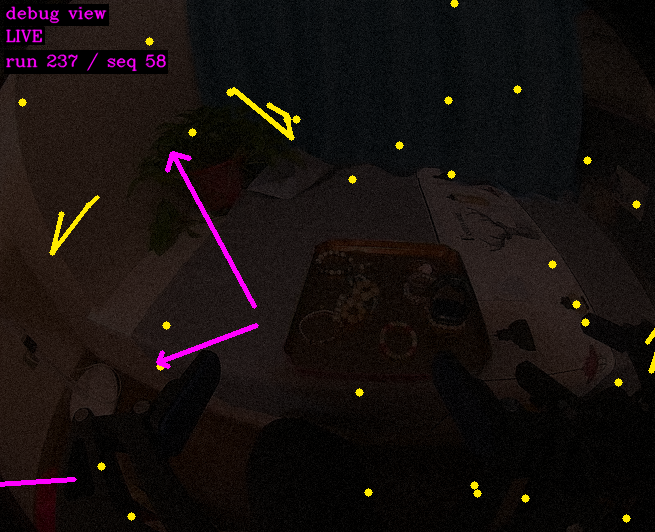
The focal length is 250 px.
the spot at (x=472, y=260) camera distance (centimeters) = 39.6
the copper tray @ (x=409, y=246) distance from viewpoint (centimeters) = 42.4
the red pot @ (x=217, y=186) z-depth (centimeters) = 56.2
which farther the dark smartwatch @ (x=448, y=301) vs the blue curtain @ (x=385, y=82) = blue curtain
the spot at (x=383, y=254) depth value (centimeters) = 42.8
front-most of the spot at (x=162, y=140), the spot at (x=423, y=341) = spot at (x=423, y=341)
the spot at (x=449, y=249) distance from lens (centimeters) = 40.2
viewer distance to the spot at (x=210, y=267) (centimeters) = 45.1
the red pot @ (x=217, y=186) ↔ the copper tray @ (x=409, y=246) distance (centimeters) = 47.4
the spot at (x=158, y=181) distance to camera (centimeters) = 44.9
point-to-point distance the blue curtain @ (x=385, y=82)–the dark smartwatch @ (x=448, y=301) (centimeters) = 62.7
